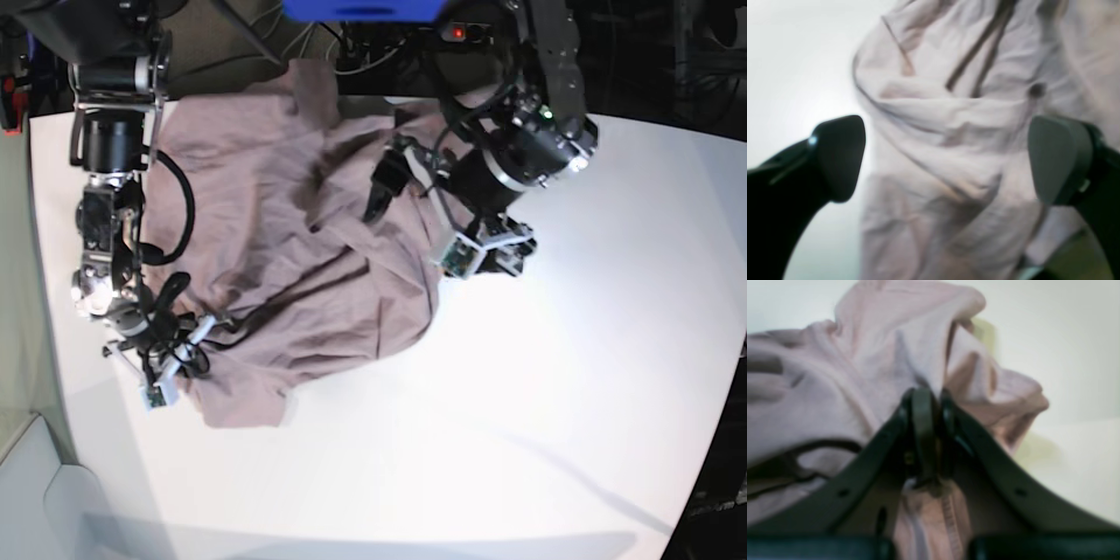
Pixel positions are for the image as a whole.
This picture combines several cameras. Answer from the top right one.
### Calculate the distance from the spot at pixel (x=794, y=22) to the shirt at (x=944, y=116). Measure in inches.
Around 8.5 in

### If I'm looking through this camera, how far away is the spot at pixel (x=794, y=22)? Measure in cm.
Around 25.9 cm

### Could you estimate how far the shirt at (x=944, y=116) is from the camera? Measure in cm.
Around 20.3 cm

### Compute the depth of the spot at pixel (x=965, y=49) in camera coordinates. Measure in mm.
Around 234 mm

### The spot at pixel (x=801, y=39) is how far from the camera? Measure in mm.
Around 252 mm

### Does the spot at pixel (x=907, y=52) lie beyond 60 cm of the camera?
Nope

